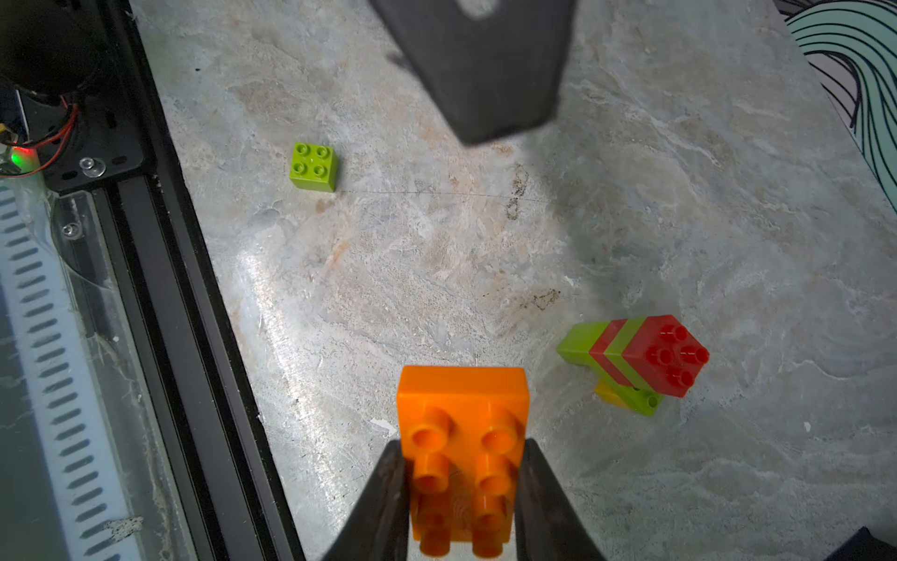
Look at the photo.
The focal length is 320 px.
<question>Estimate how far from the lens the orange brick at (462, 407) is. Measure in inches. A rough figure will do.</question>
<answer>roughly 3 inches</answer>
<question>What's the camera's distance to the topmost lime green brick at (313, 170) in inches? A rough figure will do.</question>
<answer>roughly 10 inches</answer>
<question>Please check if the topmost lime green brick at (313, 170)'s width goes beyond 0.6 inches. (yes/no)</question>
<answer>yes</answer>
